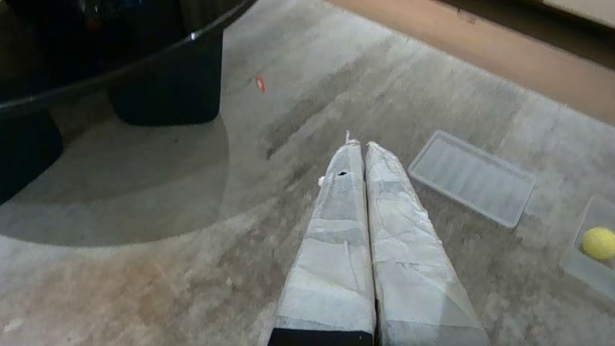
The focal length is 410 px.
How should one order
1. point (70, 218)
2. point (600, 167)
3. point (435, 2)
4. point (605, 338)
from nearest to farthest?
point (605, 338) < point (70, 218) < point (600, 167) < point (435, 2)

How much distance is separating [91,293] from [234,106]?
1.846 feet

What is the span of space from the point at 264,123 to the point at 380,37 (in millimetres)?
572

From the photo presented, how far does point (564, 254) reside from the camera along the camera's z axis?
32.92 inches

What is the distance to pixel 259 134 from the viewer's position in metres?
1.037

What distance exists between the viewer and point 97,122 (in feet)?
3.417

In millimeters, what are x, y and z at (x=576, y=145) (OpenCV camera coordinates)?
(722, -73, 1063)

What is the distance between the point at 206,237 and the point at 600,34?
1543mm

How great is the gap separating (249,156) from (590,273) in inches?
30.52

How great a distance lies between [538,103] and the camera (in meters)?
1.177

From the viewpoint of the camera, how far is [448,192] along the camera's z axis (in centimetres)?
93.6

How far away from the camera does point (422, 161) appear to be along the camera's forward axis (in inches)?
39.21

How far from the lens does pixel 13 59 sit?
49.7 centimetres

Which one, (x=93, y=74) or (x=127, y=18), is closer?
(x=93, y=74)

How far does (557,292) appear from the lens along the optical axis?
0.787 meters

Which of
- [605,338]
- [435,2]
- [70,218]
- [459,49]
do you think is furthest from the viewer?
[435,2]

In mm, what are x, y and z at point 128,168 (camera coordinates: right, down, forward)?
(-408, -9, 946)

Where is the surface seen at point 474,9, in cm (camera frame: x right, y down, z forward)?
(63.7, -62.1, 153.3)

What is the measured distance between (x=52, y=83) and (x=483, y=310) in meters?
0.772

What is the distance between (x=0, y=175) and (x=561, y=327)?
113.2cm

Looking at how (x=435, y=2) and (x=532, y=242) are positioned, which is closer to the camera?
(x=532, y=242)

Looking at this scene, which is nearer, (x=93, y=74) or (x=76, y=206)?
(x=93, y=74)

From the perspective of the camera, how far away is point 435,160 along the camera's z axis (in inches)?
39.40
